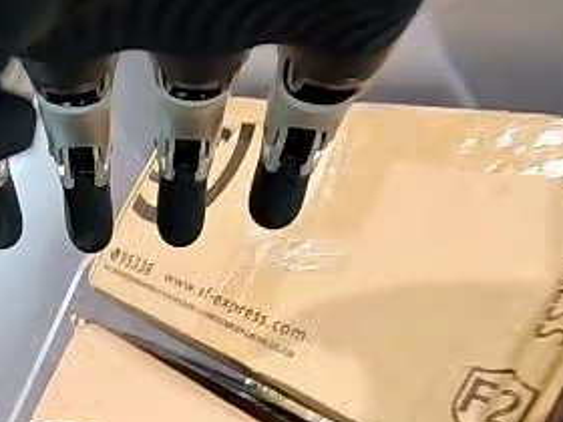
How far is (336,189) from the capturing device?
0.31m

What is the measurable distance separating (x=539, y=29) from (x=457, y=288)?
0.12 m

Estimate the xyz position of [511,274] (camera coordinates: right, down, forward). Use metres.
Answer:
(0.082, 0.025, 0.260)

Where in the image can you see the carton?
(421, 304)

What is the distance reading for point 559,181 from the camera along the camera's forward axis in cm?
26.9

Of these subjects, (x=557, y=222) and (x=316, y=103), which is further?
(x=557, y=222)

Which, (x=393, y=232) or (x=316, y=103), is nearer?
(x=316, y=103)

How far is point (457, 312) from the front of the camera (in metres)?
0.26

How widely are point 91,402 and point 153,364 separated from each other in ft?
0.14

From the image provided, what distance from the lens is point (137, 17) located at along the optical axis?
80 millimetres

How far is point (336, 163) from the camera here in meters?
0.31

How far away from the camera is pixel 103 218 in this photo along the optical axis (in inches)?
6.93

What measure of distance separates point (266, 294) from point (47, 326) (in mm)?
162

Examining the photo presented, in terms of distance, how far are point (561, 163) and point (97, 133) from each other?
0.615 ft

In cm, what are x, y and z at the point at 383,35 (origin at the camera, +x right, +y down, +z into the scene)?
(1.3, -2.3, 10.0)

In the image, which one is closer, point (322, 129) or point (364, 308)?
point (322, 129)

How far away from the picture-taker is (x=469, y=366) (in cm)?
25.0

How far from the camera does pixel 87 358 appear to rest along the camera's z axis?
0.35 metres
